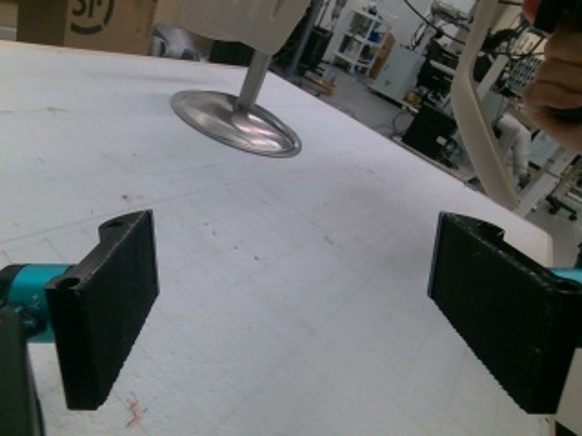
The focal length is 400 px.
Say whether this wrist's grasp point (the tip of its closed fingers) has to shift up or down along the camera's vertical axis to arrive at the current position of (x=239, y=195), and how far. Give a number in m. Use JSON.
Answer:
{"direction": "up", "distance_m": 0.025}

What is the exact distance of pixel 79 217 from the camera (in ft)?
0.67

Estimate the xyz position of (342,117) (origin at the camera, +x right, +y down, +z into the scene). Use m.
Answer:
(0.082, -0.164, 0.651)

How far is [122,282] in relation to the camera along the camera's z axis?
0.258 feet

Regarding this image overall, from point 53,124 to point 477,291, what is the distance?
0.29 metres

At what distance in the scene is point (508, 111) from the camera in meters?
3.13

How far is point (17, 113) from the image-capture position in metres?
0.26

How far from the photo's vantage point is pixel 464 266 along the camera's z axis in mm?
95

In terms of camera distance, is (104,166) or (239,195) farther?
(239,195)

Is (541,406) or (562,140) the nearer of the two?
(541,406)

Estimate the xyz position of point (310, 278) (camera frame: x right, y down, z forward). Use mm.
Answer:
(11, 38, 248)

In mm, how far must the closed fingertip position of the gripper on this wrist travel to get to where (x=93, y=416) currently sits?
92

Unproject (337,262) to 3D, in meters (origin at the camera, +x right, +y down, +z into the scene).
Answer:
(0.031, 0.031, 0.278)

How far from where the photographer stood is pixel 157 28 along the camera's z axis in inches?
93.22

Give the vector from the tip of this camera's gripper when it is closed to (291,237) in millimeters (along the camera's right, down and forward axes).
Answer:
(0, 6, 166)

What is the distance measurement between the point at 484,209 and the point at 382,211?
22.3 cm

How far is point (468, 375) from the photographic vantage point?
9.35 inches

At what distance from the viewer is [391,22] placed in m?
4.41

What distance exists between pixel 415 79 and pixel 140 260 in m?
4.88

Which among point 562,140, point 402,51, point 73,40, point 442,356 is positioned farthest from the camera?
point 402,51

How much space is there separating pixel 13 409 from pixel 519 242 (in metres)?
0.53

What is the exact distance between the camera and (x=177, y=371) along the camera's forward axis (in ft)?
0.52

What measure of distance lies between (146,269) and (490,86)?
350.2 centimetres

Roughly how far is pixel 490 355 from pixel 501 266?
19 millimetres

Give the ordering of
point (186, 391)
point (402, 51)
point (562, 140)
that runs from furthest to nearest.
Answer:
point (402, 51) → point (562, 140) → point (186, 391)

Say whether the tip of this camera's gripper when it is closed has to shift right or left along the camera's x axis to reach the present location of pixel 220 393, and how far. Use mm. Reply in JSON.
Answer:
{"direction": "left", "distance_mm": 28}
